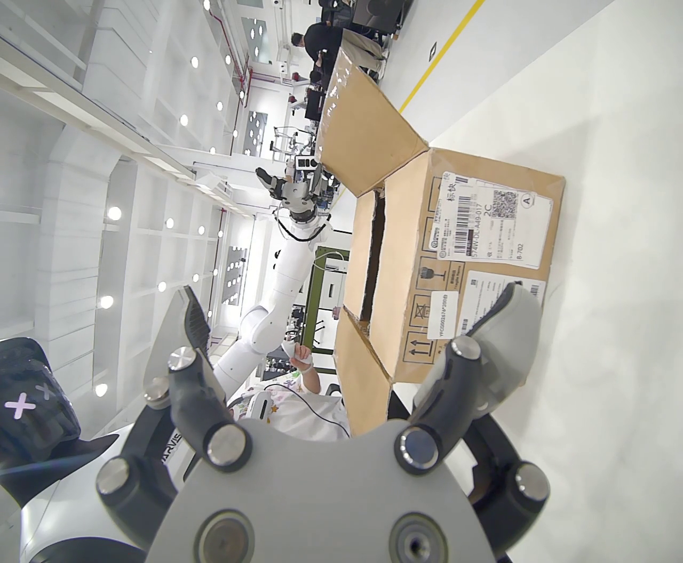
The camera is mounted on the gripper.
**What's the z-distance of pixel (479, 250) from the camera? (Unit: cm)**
25.7cm

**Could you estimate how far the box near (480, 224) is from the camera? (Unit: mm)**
256mm

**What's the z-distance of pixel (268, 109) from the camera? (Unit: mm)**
6519mm

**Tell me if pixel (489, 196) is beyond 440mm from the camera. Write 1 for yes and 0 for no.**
0

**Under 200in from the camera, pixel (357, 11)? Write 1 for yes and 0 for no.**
1

